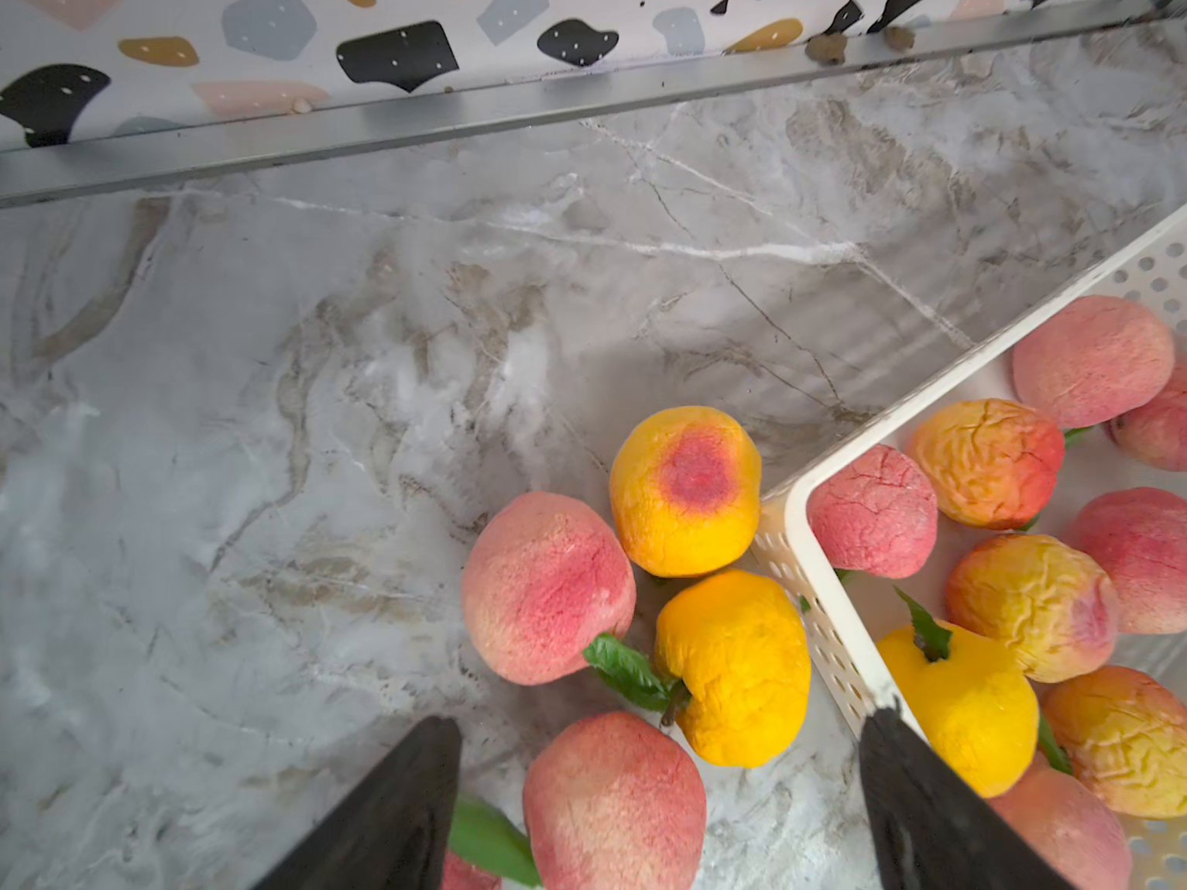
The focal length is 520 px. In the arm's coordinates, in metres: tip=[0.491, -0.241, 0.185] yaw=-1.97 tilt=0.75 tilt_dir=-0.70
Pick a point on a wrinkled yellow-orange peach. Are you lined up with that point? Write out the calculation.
Wrinkled yellow-orange peach: pixel (687, 465)
Where the gripper would land if lowered straight down: (586, 656)
Gap right in the picture ≈ 0.037 m
Gap up in the picture ≈ 0.068 m
Picture right, in the arm's axes = (cos(yaw), sin(yaw)) = (cos(-1.97), sin(-1.97)) = (-0.389, -0.921)
Picture up, in the arm's axes = (-sin(yaw), cos(yaw)) = (0.921, -0.389)
Move = gap right · picture right + gap up · picture up = 0.037 · (-0.389, -0.921) + 0.068 · (0.921, -0.389) = (0.048, -0.061) m
New position = tip + move = (0.491, -0.241) + (0.048, -0.061) = (0.539, -0.302) m
Length of the move = √(0.048² + (-0.061)²) = 0.078 m
Lined up (within 0.02 m)? 0.078 ≥ 0.02, so no
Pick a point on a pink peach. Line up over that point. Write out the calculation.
Pink peach: pixel (873, 510)
Where the gripper would land if lowered straight down: (586, 656)
Gap right in the picture ≈ 0.125 m
Gap up in the picture ≈ 0.054 m
Picture right, in the arm's axes = (cos(yaw), sin(yaw)) = (cos(-1.97), sin(-1.97)) = (-0.389, -0.921)
Picture up, in the arm's axes = (-sin(yaw), cos(yaw)) = (0.921, -0.389)
Move = gap right · picture right + gap up · picture up = 0.125 · (-0.389, -0.921) + 0.054 · (0.921, -0.389) = (0.001, -0.136) m
New position = tip + move = (0.491, -0.241) + (0.001, -0.136) = (0.492, -0.377) m
Length of the move = √(0.001² + (-0.136)²) = 0.136 m
Lined up already (within 0.02 m)? 0.136 ≥ 0.02, so no
